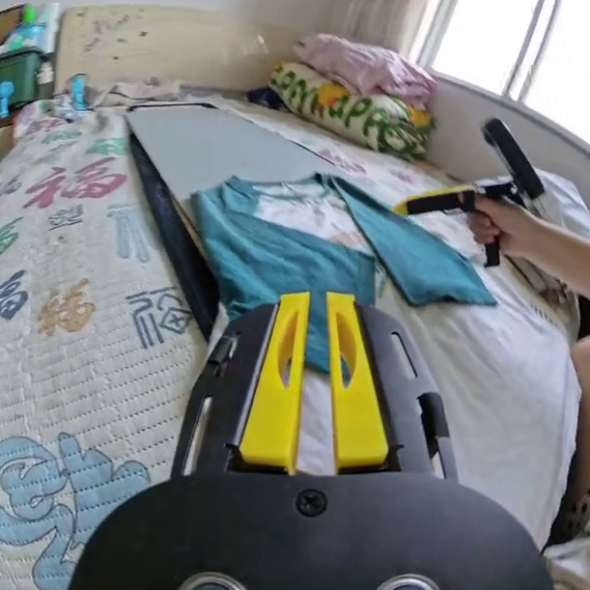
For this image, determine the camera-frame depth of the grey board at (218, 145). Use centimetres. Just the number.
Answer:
77.0
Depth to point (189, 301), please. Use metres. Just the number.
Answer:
0.326
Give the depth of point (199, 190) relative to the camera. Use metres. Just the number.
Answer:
0.517
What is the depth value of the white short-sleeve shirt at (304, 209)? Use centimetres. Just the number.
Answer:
54.3
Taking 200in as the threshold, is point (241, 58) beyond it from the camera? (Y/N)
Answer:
N.
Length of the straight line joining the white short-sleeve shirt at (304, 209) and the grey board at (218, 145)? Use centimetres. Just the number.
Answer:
45.5
